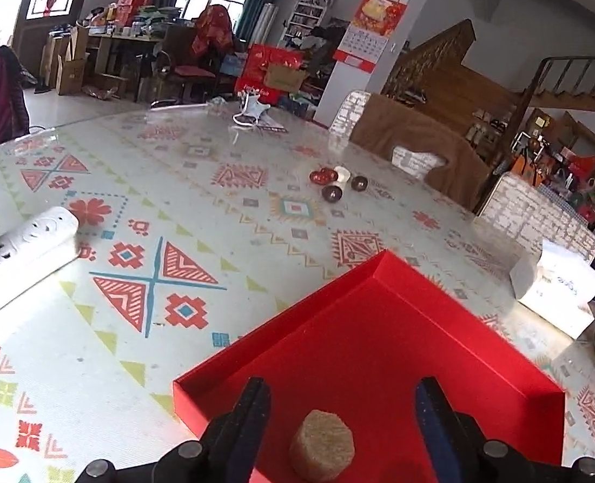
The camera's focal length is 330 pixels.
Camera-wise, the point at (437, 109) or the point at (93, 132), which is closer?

the point at (93, 132)

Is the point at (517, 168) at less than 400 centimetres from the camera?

yes

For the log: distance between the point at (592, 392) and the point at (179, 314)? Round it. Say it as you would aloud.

fifty-one centimetres

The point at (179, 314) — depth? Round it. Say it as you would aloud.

twenty-two centimetres

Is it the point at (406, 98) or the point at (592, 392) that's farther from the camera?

the point at (406, 98)

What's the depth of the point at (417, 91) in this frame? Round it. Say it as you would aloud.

three hundred forty-eight centimetres

